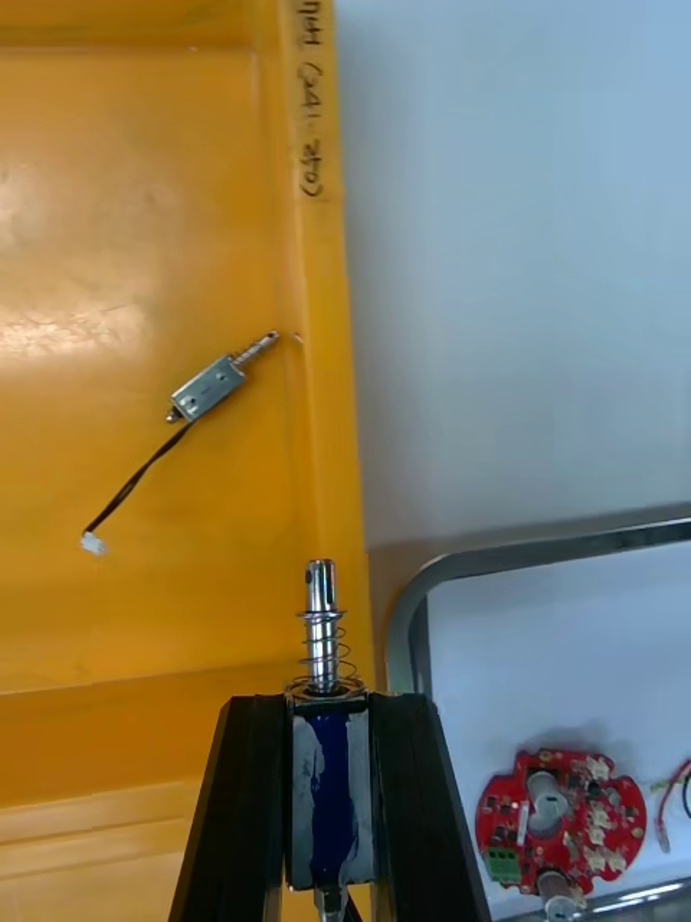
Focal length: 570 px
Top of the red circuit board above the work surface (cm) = 1.8
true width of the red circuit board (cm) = 8.9
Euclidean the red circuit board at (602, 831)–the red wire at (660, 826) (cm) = 5.1
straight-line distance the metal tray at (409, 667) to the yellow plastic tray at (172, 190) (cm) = 23.0
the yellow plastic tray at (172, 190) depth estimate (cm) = 23.0
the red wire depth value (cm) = 31.7
